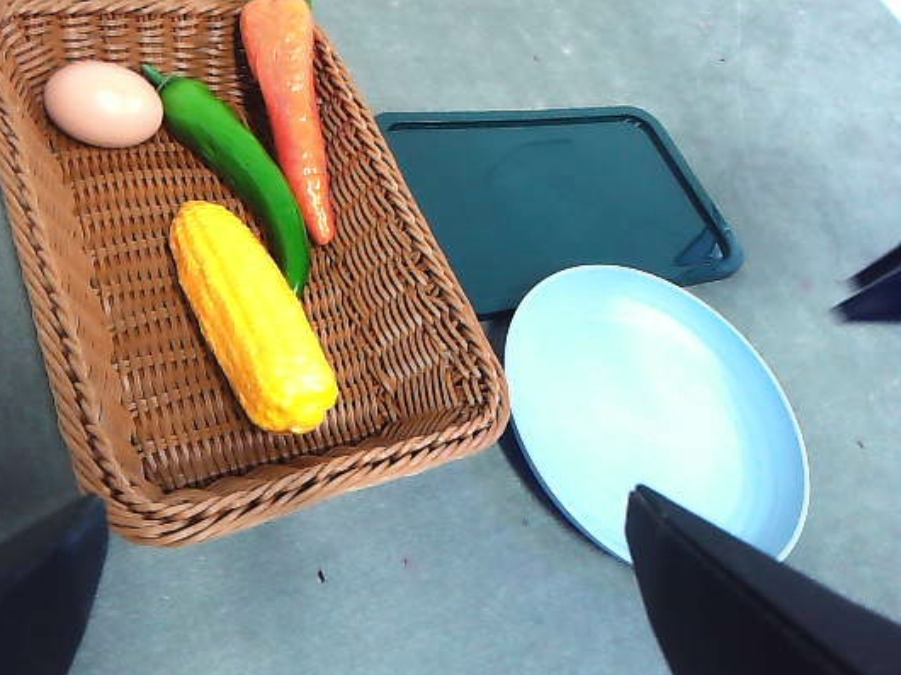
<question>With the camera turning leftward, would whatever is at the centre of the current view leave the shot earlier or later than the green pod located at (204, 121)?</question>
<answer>earlier</answer>
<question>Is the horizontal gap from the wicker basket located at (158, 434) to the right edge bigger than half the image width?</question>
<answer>yes</answer>
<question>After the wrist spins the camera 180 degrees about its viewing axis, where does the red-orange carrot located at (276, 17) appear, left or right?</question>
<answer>right</answer>
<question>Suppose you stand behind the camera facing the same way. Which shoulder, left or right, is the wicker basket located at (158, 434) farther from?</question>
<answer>right</answer>
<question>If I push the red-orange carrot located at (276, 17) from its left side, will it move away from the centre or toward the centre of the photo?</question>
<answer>toward the centre</answer>
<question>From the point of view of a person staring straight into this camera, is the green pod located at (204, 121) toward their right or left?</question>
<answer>right</answer>
